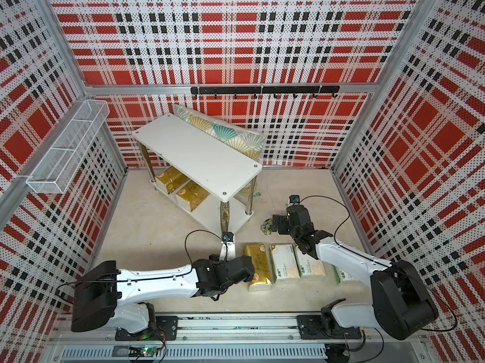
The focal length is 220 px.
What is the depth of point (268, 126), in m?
1.100
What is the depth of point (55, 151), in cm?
72.2
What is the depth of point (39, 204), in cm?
70.2
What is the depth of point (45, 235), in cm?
72.5
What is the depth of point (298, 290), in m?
0.829
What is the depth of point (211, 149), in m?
0.820
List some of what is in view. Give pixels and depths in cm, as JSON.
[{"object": "fan pattern cushion", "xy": [251, 145], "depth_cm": 81.1}, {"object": "white two-tier shelf", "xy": [209, 181], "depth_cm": 71.7}, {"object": "white wire mesh basket", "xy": [52, 174], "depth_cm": 69.8}, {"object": "green sloth figure keychain", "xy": [266, 227], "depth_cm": 98.1}]
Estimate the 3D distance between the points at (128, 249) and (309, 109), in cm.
101.0
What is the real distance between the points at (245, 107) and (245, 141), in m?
0.277
